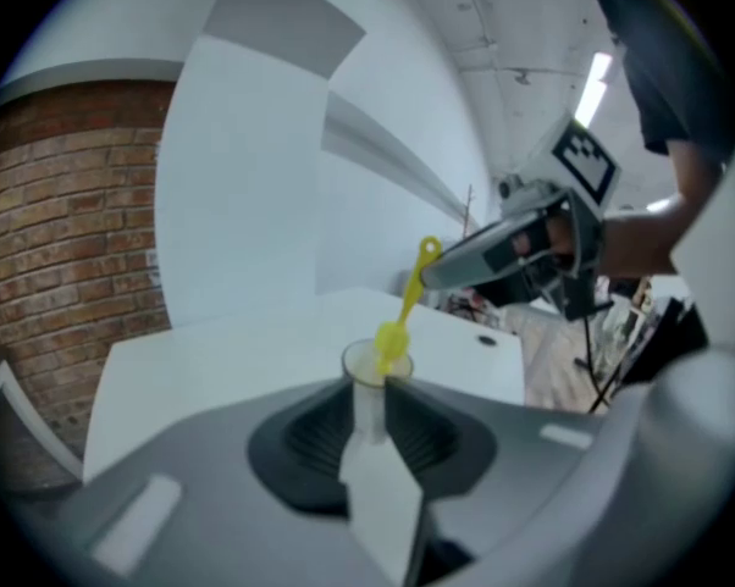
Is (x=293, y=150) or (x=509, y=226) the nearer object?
(x=509, y=226)

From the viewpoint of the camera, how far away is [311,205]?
0.495 meters

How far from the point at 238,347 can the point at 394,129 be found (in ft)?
3.412

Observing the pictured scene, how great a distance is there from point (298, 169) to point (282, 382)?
1.680 feet

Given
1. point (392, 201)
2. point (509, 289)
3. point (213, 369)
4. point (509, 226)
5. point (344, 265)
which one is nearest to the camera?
point (509, 226)

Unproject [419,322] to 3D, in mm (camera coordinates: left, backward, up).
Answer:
(-139, -479, -79)

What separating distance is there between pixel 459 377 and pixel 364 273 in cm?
82.8

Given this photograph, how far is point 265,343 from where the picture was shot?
0.336 metres

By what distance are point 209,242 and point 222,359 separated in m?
0.258

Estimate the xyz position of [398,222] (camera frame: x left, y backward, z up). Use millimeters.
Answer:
(-211, -1182, 480)

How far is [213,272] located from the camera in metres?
0.351

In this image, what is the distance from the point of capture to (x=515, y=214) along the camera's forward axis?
12.2 cm

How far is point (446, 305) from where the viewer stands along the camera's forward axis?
1876 mm

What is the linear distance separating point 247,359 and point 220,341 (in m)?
0.092

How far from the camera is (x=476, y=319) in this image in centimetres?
204.0

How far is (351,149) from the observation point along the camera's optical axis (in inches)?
28.32

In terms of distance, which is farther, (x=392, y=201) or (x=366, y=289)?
(x=392, y=201)

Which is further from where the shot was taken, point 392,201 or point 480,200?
point 480,200

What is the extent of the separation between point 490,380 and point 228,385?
0.432m

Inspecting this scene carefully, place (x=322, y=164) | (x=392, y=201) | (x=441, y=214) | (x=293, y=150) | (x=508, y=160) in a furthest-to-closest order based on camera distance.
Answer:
1. (x=508, y=160)
2. (x=441, y=214)
3. (x=392, y=201)
4. (x=322, y=164)
5. (x=293, y=150)

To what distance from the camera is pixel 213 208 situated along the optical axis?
308 millimetres

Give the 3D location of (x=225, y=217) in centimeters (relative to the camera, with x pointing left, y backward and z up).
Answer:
(32.4, -33.6, 17.1)

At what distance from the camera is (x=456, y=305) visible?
205.0 cm
